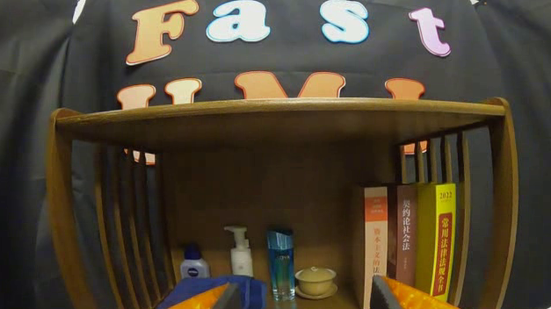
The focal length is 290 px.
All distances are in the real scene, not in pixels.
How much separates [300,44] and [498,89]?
89.1cm

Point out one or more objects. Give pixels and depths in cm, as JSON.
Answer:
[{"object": "saucer", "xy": [322, 296], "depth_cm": 51.7}, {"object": "flat top shelf", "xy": [281, 116], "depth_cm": 30.2}]

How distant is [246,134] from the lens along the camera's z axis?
0.418 meters

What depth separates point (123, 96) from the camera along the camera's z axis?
0.980 metres

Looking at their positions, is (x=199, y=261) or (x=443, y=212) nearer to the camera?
(x=443, y=212)

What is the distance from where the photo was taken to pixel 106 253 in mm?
348

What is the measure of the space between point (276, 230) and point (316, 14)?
93.0 cm

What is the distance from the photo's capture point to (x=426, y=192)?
0.420m

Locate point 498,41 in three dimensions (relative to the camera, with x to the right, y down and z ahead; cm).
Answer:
(102.5, -64.2, 94.3)

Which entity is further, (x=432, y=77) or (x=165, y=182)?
(x=432, y=77)

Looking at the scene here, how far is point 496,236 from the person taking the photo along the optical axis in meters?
0.276

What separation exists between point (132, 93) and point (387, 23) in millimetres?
1047

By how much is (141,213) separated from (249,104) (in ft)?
1.199

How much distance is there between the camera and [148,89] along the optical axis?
3.238ft

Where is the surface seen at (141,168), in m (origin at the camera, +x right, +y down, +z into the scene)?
(-0.259, 0.028, 0.511)

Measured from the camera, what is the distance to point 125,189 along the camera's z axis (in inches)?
17.50

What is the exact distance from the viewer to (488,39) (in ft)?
3.221

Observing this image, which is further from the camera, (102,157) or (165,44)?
(165,44)
